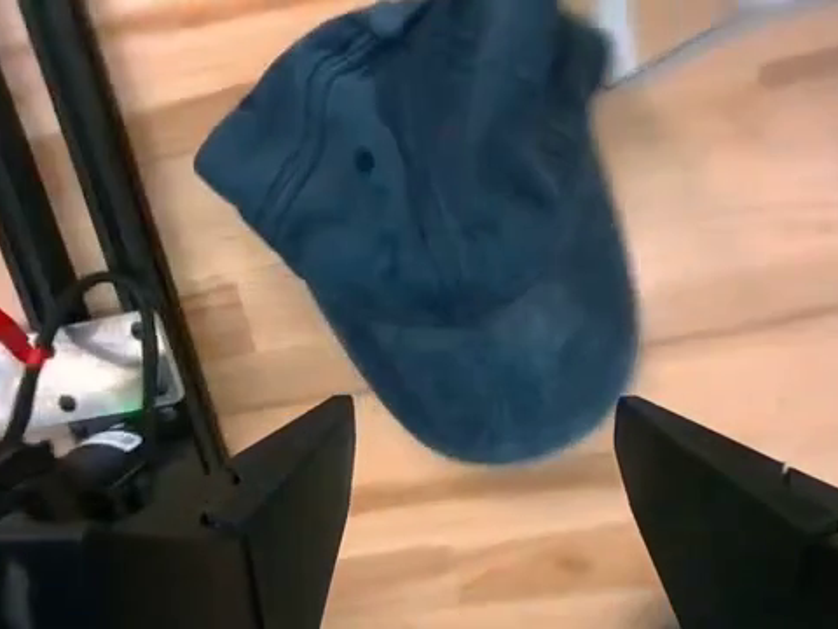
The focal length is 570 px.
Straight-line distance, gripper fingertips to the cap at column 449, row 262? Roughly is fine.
Roughly 5 in

